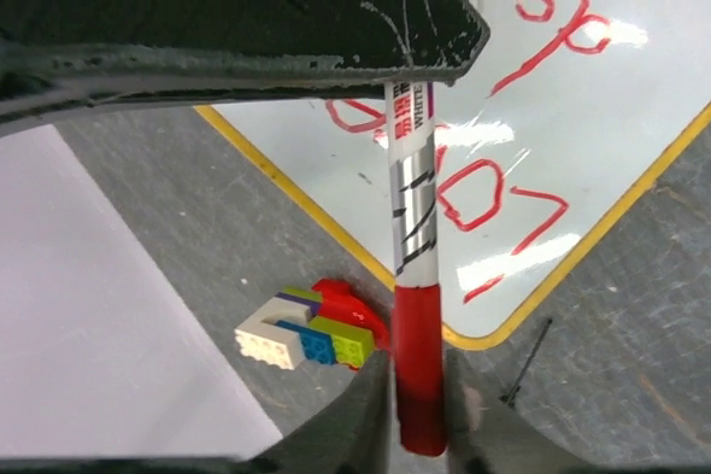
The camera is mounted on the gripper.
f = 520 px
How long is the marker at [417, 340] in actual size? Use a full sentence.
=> Measured along its longest side, the marker at [417, 340] is about 8.1 cm.
